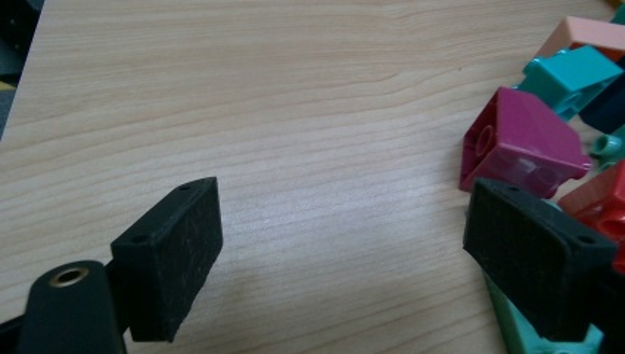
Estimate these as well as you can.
### Depth of the magenta block at (521, 140) from the viewer?
Approx. 0.112 meters

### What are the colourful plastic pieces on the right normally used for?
Building things in play

### The red block at (605, 201) is how far from the camera?
Approx. 0.107 meters

### How far is the teal block at (572, 75) from where the picture was taken?
Approx. 0.132 meters

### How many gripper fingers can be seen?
There are two gripper fingers in view.

### Depth estimate for the spot at (127, 213), please.
Approx. 0.124 meters

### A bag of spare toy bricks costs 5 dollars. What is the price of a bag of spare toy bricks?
A bag of spare toy bricks costs 5 dollars.

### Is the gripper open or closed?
Open

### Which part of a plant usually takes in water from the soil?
The roots usually take in water from the soil.

